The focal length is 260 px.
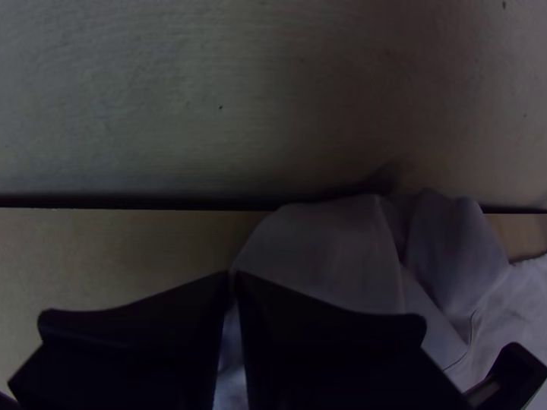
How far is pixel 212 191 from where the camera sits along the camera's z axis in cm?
15.2

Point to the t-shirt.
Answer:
(331,250)

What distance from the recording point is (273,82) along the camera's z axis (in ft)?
0.308

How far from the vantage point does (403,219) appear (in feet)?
0.493

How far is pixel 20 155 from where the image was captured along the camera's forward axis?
92mm

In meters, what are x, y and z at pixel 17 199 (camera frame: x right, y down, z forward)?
(-0.181, -0.005, 0.120)

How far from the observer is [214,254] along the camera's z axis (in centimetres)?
13.4

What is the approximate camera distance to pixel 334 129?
0.121m

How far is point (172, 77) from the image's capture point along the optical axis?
0.272ft

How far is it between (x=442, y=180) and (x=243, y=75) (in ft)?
0.554

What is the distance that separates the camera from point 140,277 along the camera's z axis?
119 millimetres

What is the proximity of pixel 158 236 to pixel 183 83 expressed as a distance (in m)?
0.082

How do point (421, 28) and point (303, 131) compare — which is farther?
point (303, 131)

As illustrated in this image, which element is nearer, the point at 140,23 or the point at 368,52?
the point at 140,23

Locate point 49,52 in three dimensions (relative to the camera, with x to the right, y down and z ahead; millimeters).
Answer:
(-77, -57, 55)

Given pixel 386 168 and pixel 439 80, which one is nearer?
pixel 439 80

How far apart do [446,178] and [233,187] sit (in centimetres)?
16.1

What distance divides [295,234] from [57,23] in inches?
5.36
